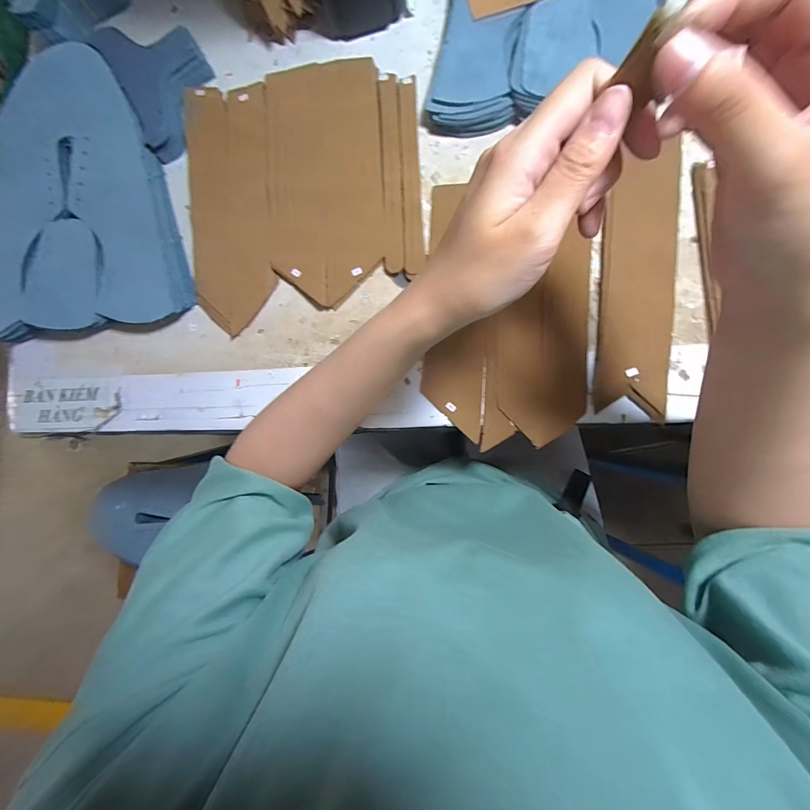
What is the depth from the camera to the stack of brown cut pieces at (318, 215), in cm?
36.5
